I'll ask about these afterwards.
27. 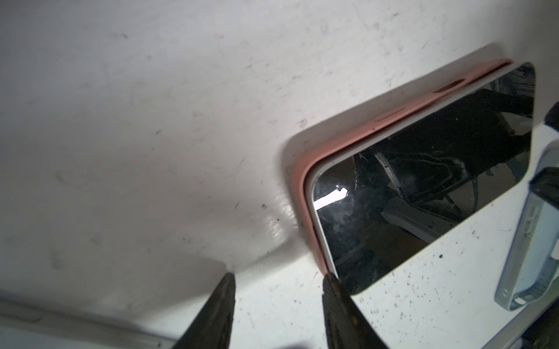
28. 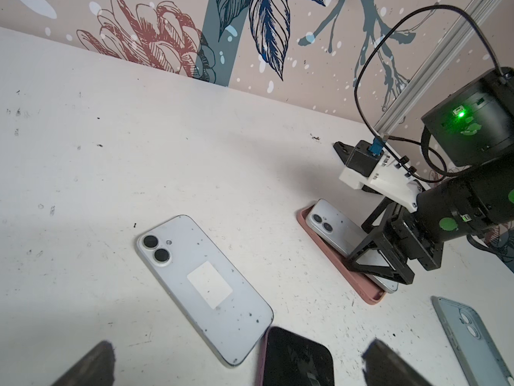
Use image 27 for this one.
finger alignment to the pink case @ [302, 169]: 12 millimeters to the right; 49 millimeters up
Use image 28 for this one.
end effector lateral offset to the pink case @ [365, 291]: 165 millimeters to the right
